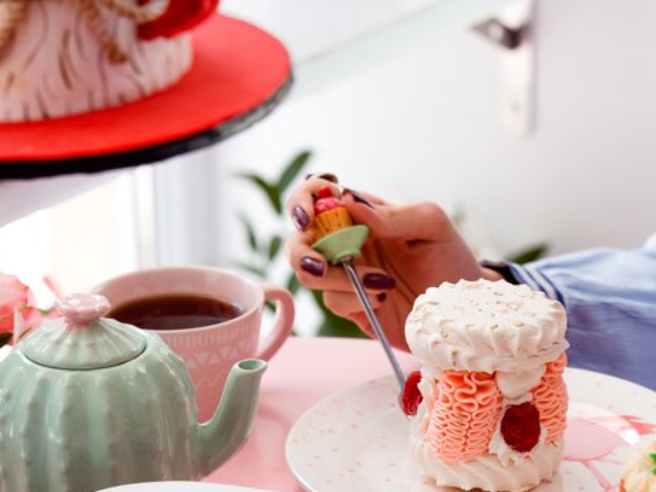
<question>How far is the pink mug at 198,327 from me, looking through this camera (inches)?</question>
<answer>43.1 inches.</answer>
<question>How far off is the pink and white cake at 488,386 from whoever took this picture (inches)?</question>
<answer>39.6 inches.</answer>
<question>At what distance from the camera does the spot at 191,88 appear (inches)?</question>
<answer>44.0 inches.</answer>
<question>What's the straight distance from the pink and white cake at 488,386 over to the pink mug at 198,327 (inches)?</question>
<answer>7.2 inches.</answer>
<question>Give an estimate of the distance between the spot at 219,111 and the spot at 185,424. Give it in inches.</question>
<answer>7.7 inches.</answer>
